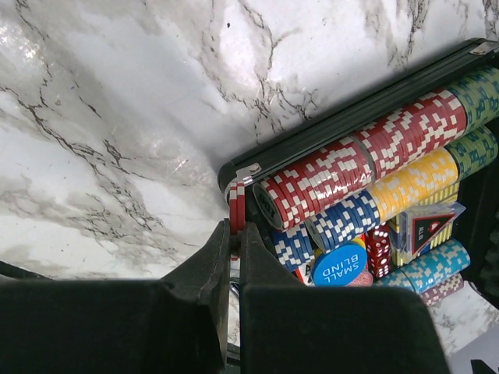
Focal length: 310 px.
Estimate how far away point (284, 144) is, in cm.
18.8
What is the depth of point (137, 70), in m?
0.156
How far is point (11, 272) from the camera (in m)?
0.194
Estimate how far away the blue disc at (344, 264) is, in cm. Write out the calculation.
Physical size ~ 5.1 cm
Endpoints: (311, 280), (367, 254)
Apparent size = sqrt((367 - 311)**2 + (280 - 254)**2) = 62 px
Distance = focal length * physical size / apparent size = 310 * 5.1 / 62 = 25.5 cm
